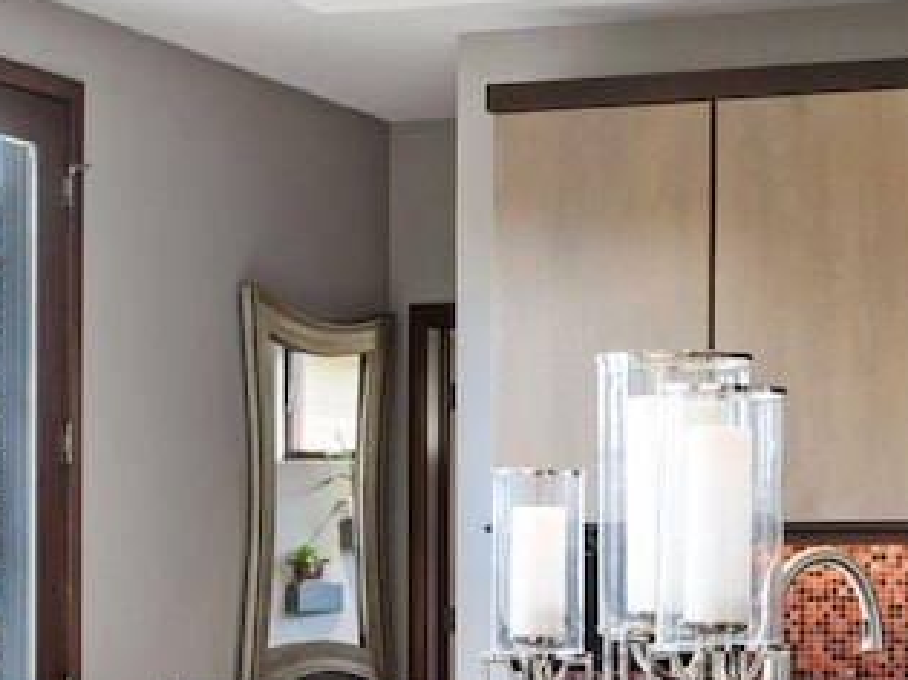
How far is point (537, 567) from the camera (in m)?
3.998
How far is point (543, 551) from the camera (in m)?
4.004
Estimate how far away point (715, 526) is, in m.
3.518
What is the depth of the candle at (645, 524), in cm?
365.8
